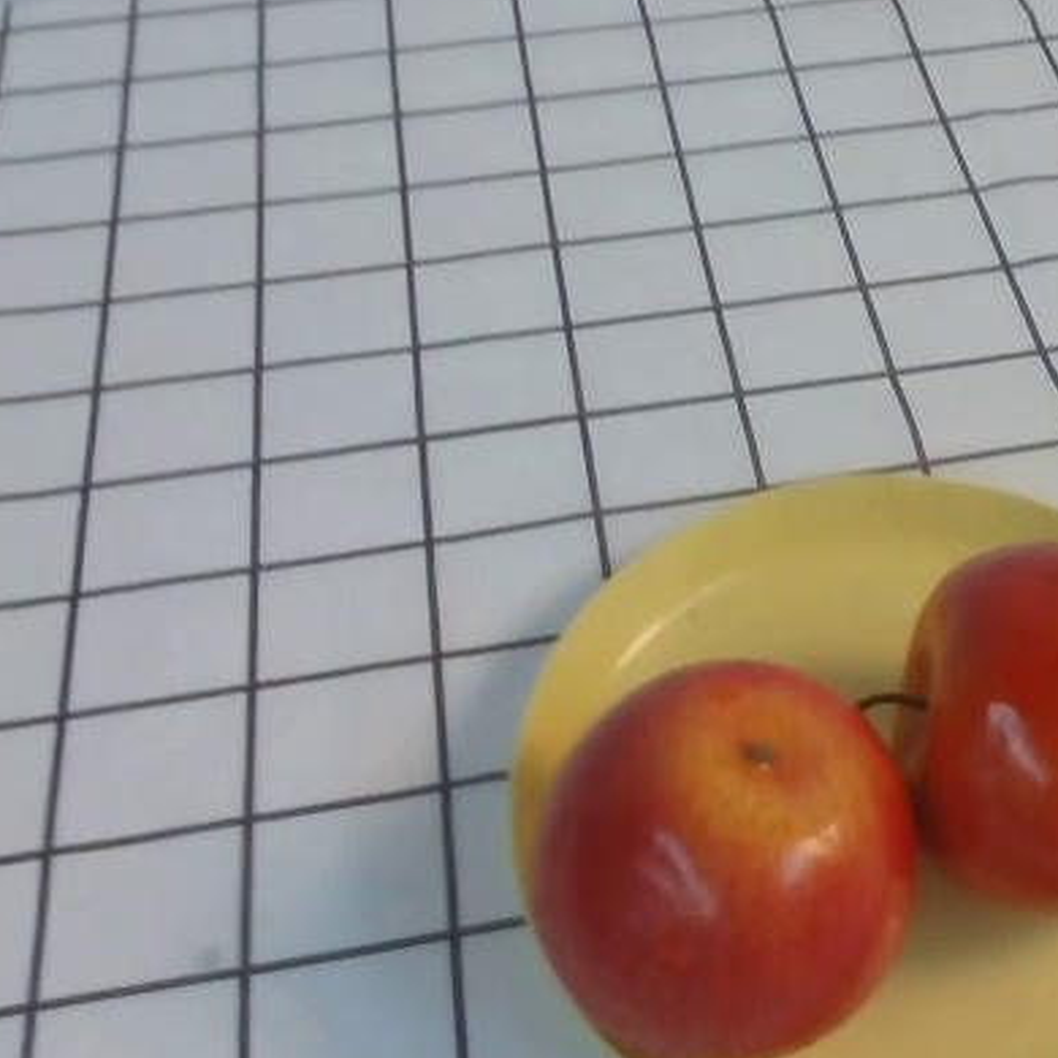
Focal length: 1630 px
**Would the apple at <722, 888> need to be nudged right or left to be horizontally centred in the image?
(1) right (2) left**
(2) left

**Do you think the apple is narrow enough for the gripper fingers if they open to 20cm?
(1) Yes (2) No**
(1) Yes

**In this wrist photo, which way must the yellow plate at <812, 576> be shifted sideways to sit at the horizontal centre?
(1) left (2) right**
(1) left

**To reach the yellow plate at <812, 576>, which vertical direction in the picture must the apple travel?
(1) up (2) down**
(1) up

